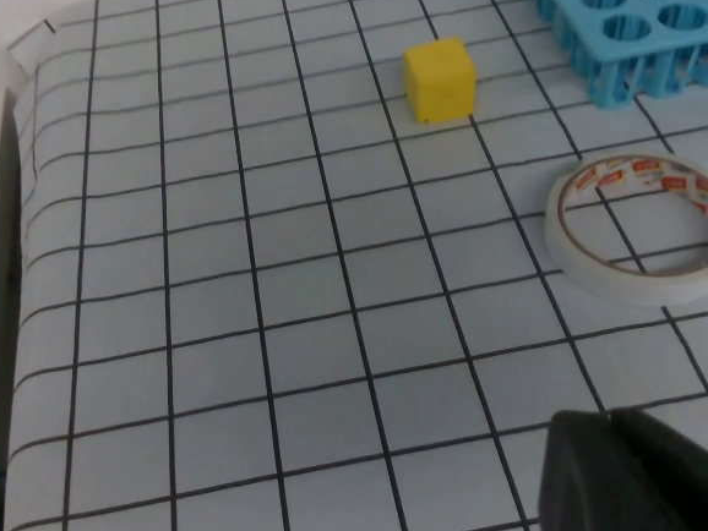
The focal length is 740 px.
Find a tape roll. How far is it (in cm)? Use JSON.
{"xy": [614, 283], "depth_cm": 36.7}
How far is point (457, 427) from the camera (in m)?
0.343
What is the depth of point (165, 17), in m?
0.599
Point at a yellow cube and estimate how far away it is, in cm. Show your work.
Position in the image: (440, 72)
Opposite edges: (431, 42), (449, 118)
Span in pixels = √((449 − 431)² + (118 − 42)²) = 78 px
Physical span ≈ 4.8 cm
Distance from the camera = focal length × physical span / span in pixels = 740 × 4.8 / 78 = 45.5 cm
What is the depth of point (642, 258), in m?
0.391
